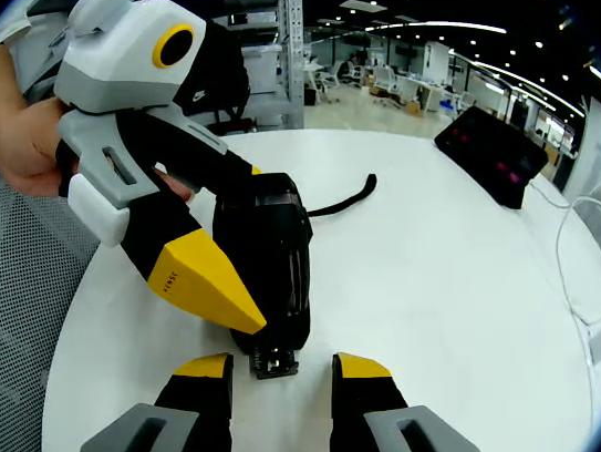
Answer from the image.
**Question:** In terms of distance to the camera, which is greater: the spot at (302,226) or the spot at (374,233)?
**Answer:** Of the pair the spot at (302,226) and the spot at (374,233), the one farther out is the spot at (374,233).

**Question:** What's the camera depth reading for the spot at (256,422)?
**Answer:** The spot at (256,422) sits 3.8 inches from the camera.

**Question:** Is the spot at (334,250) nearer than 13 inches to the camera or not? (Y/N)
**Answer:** Y

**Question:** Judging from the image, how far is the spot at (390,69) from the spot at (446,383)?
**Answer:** Measured in 3D, the distance from the spot at (390,69) to the spot at (446,383) is 212.8 inches.

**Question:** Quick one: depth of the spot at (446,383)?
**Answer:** In this image, the depth of the spot at (446,383) is roughly 4.3 inches.

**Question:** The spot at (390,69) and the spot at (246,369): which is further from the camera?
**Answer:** Between the spot at (390,69) and the spot at (246,369), the greater distance from the camera belongs to the spot at (390,69).

